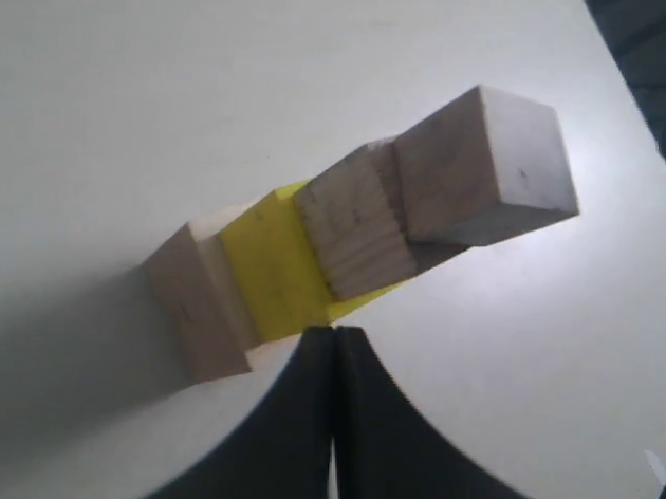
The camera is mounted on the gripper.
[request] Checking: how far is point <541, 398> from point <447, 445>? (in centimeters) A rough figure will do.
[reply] Looks like 45 centimeters.
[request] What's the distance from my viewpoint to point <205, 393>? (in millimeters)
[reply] It's 312 millimeters away.
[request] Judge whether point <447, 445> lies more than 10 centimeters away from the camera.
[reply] Nope
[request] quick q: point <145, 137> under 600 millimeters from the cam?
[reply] Yep
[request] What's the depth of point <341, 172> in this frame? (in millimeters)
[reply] Somewhere near 189 millimeters.
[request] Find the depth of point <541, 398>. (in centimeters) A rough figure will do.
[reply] Depth: 48 centimeters.
